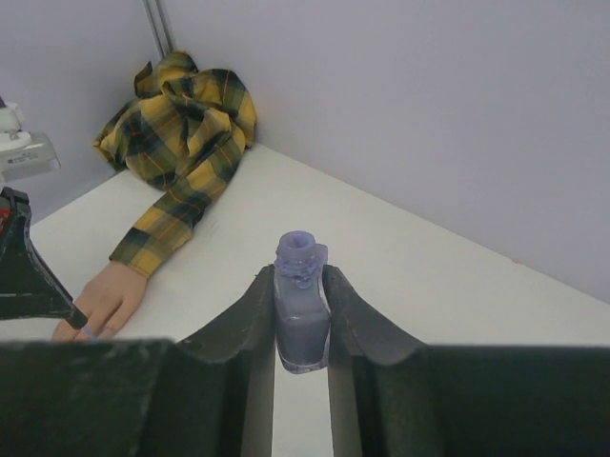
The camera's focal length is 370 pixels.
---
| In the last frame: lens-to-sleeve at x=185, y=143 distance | 26.8in |
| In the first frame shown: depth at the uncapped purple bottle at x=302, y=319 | 4.3in |
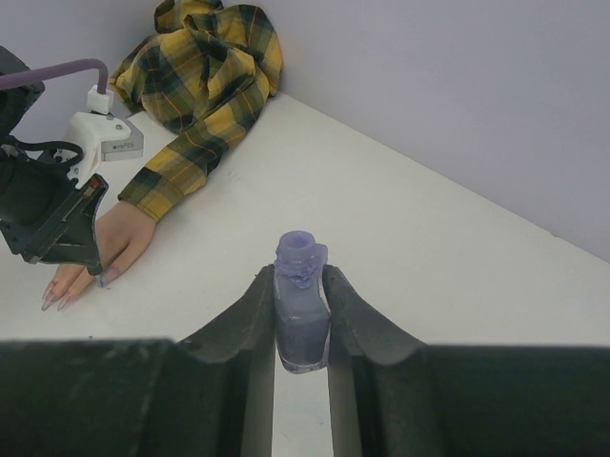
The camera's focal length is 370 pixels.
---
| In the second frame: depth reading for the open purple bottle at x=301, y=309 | 4.5in |
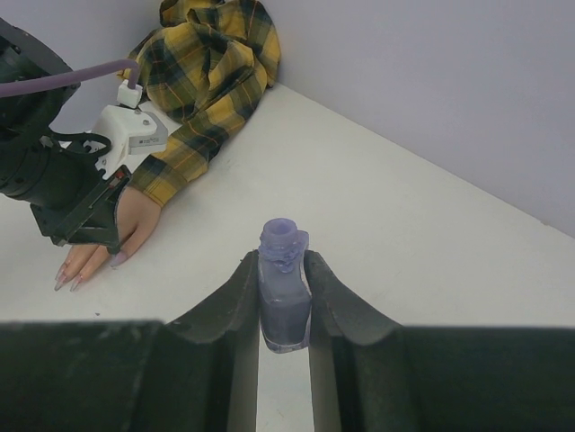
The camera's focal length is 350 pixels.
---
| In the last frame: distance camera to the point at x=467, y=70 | 17.6in |
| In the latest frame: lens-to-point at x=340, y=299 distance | 3.7in |
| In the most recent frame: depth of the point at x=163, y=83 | 24.9in |
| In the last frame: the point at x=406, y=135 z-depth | 22.7in |
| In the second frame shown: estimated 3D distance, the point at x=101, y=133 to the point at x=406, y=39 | 15.6in |
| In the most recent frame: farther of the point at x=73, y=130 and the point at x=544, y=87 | The point at x=73, y=130 |
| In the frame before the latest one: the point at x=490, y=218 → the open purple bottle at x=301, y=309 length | 19.4in |
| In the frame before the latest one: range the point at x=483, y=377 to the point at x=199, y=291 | 18.0in |
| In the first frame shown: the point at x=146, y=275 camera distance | 21.2in |
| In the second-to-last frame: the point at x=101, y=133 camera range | 12.9in |
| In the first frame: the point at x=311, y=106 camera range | 24.9in |
